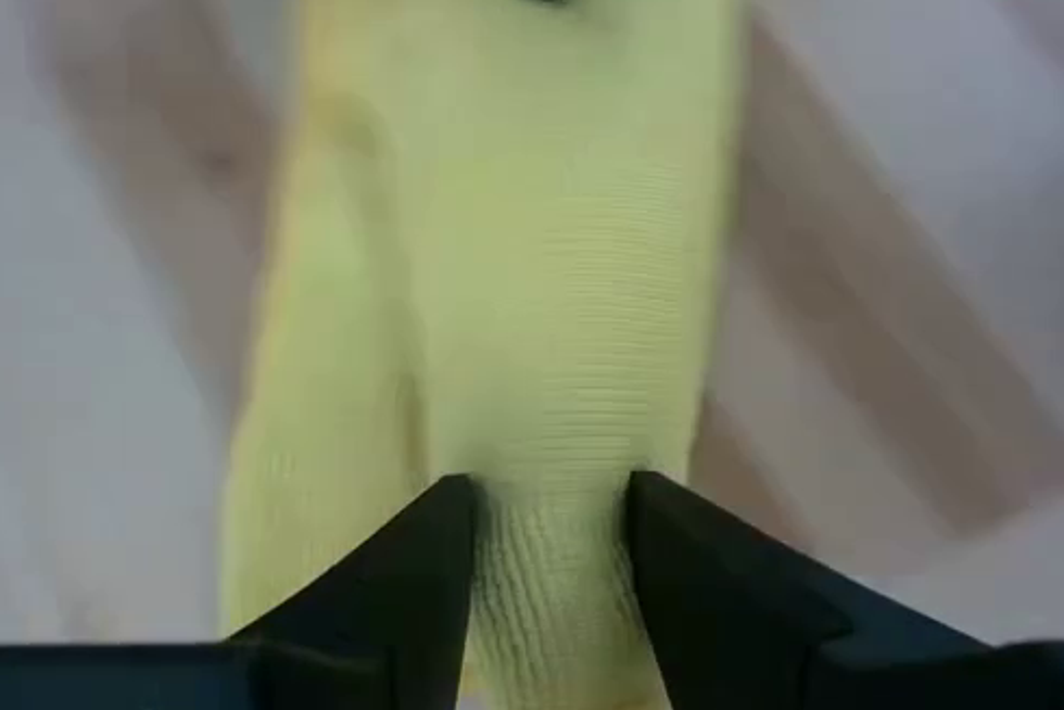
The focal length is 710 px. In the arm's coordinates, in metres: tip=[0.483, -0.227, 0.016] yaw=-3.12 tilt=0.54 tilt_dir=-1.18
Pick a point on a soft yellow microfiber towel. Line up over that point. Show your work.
Soft yellow microfiber towel: pixel (485, 335)
Spot straight below the gripper: (544, 505)
Offset right in the picture ≈ -0.006 m
Offset up in the picture ≈ 0.024 m
Picture right, in the arm's axes = (cos(yaw), sin(yaw)) = (cos(-3.12), sin(-3.12)) = (-1.000, -0.022)
Picture up, in the arm's axes = (-sin(yaw), cos(yaw)) = (0.022, -1.000)
Move = offset right × picture right + offset up × picture up = -0.006 × (-1.000, -0.022) + 0.024 × (0.022, -1.000) = (0.007, -0.024) m
Target = tip + move = (0.483, -0.227) + (0.007, -0.024) = (0.490, -0.251) m
Distance to move = √(0.007² + (-0.024)²) = 0.025 m
Lined up already (within 0.02 m)? 0.025 ≥ 0.02, so no
